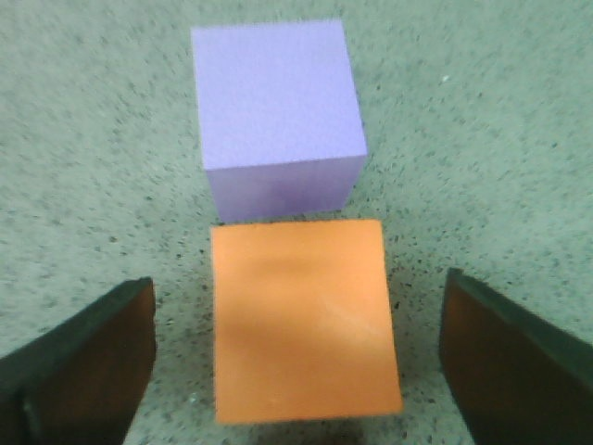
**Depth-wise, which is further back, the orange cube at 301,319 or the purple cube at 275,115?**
The purple cube is the more distant one.

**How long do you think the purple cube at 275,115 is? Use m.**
It measures roughly 0.085 m.

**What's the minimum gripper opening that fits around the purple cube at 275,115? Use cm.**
roughly 6.0 cm

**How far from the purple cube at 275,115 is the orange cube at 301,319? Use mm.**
Close to 75 mm.

